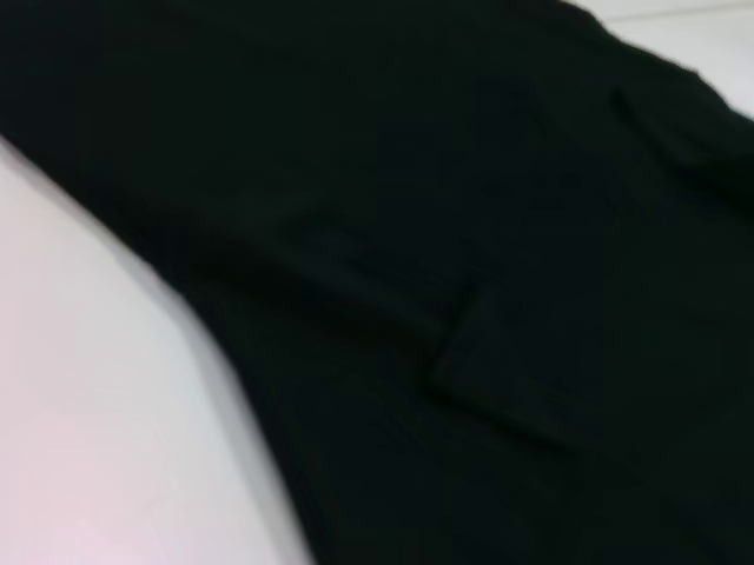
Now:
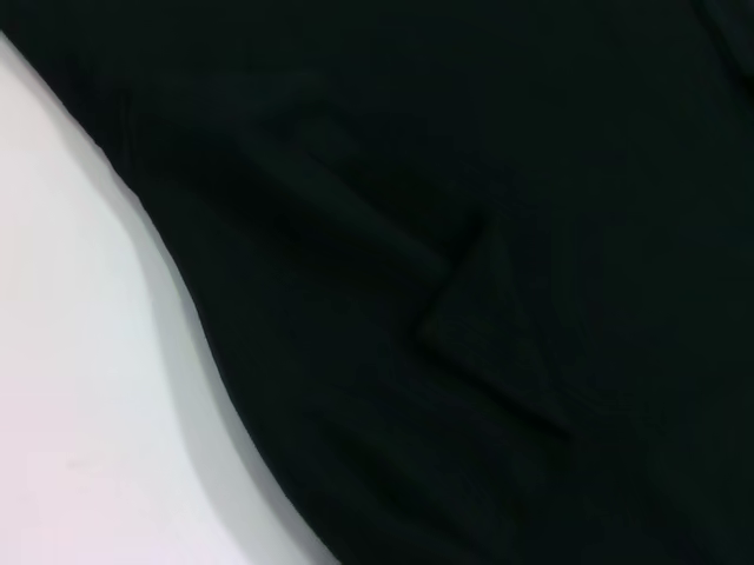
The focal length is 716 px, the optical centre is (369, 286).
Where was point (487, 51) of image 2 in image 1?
[465, 162]
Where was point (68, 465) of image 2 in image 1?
[152, 497]
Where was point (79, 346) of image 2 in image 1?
[152, 405]
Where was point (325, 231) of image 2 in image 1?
[348, 302]
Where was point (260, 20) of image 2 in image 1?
[277, 154]
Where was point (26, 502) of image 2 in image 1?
[118, 528]
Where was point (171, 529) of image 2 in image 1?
[244, 544]
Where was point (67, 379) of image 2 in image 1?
[145, 431]
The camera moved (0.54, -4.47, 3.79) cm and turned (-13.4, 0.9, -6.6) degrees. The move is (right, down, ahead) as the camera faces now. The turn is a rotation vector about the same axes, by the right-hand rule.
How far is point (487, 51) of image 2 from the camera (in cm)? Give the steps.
Same point in image 1: (465, 162)
Lens distortion: small
Corrected for the turn = (465, 162) rotated by (13.4, -0.9, 6.6) degrees = (484, -8)
Parallax in y = -8 - 51 = -59 px
Pixels from centre = -8 - 286 = -294 px
Depth = (focal length * move down - pixels from centre * move ahead) / parallax = (716 * (-4.47) - (-294) * 3.79) / (-59) = (-3200.52 - (-1114.26)) / (-59) = -2086.26 / (-59) = 35.4 cm
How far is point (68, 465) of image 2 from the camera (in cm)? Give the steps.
Same point in image 1: (152, 497)
Lens distortion: small
Corrected for the turn = (152, 497) rotated by (13.4, -0.9, 6.6) degrees = (135, 299)
Parallax in y = 299 - 465 = -166 px
Pixels from centre = 299 - 286 = 13 px
Depth = (focal length * move down - pixels from centre * move ahead) / parallax = (716 * (-4.47) - 13 * 3.79) / (-166) = (-3200.52 - 49.27) / (-166) = -3249.79 / (-166) = 19.6 cm
